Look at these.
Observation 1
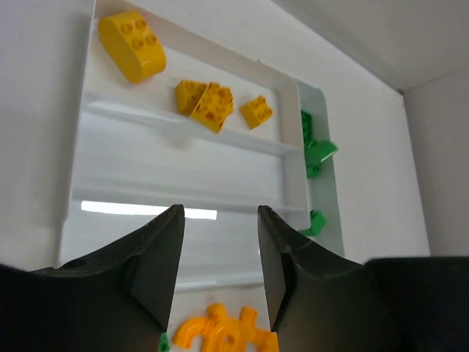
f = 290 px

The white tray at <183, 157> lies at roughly 12.2 in from the camera.
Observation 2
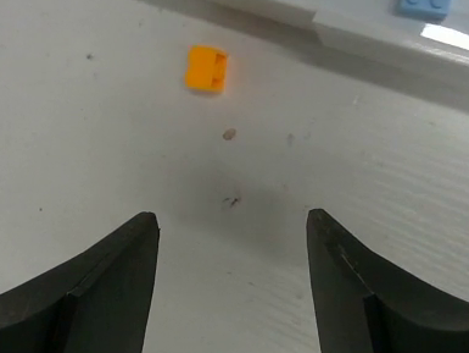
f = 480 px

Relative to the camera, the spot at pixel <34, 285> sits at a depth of 3.6 in.
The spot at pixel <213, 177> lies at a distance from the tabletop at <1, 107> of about 4.1 in.
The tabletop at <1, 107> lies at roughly 8.7 in from the camera.
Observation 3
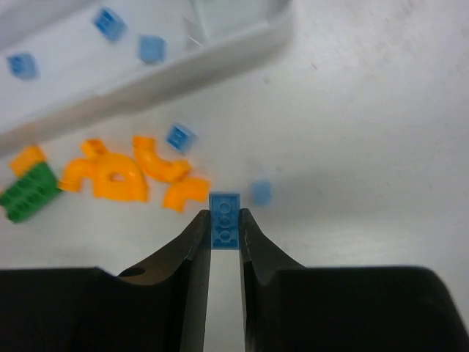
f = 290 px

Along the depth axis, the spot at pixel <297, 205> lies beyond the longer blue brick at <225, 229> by 2.7 in.
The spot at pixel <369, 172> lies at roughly 7.8 in from the camera.
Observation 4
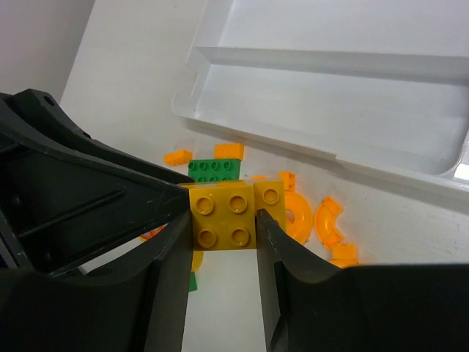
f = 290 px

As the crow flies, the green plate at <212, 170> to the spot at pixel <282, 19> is 6.7 in.
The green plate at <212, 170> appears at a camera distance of 12.0 in.
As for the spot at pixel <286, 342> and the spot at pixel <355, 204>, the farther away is the spot at pixel <355, 204>.
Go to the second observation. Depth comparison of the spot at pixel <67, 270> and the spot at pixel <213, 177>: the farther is the spot at pixel <213, 177>.
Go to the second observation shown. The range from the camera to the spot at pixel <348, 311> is 3.4 in.
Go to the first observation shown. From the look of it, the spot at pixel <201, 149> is 12.8 in from the camera.
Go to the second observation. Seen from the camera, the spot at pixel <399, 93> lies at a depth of 6.9 in.
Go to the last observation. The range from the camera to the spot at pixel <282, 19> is 11.6 in.
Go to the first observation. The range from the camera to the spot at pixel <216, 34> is 15.1 in.
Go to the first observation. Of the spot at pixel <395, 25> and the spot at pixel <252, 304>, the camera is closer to the spot at pixel <252, 304>.
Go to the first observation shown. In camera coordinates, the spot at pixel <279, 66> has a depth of 17.7 in.
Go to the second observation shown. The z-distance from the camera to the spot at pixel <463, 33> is 6.4 in.
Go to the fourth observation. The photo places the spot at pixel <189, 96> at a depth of 13.1 in.
